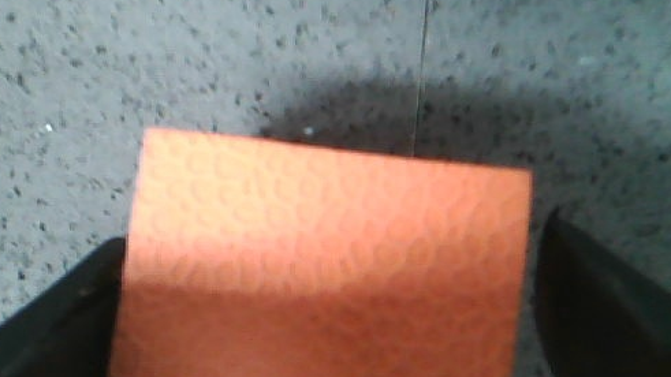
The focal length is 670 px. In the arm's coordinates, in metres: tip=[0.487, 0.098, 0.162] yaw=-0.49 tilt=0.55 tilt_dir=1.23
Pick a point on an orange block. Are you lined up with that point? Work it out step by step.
Orange block: pixel (316, 291)
Where the gripper would land: (342, 279)
Gap right in the image ~ -0.002 m
Gap up in the image ~ 0.000 m
Image right, in the arm's axes = (cos(yaw), sin(yaw)) = (cos(-0.49), sin(-0.49)) = (0.882, -0.471)
Image up, in the arm's axes = (-sin(yaw), cos(yaw)) = (0.471, 0.882)
Move = gap right * image right + gap up * image up = -0.002 * (0.882, -0.471) + 0.000 * (0.471, 0.882) = (-0.002, 0.001) m
New position = tip + move = (0.487, 0.098) + (-0.002, 0.001) = (0.485, 0.099) m
Length of the move = sqrt((-0.002)**2 + 0.001**2) = 0.002 m
Lined up (within 0.02 m)? 0.002 < 0.02, so yes
